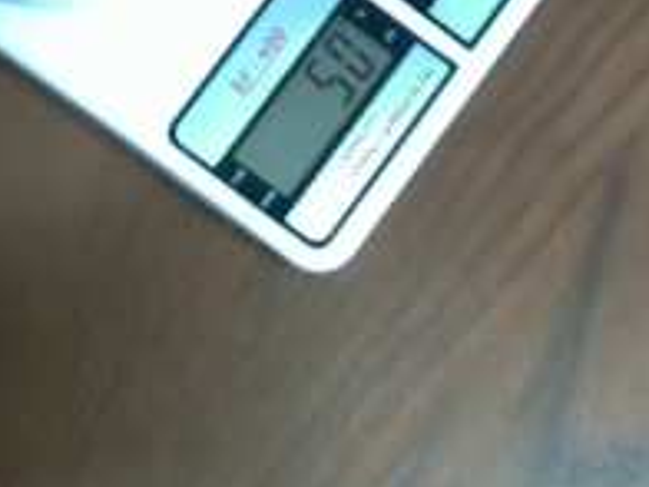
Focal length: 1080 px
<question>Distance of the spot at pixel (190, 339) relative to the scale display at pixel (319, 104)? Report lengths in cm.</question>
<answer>7.7 centimeters</answer>
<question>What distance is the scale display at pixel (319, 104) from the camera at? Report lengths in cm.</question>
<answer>31.3 centimeters</answer>
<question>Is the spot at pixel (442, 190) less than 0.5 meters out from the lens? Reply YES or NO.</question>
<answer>YES</answer>
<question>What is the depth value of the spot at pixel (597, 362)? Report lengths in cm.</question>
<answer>31.5 centimeters</answer>
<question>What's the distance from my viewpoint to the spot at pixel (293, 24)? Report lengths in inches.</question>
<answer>12.4 inches</answer>
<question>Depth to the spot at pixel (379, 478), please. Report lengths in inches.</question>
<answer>12.0 inches</answer>
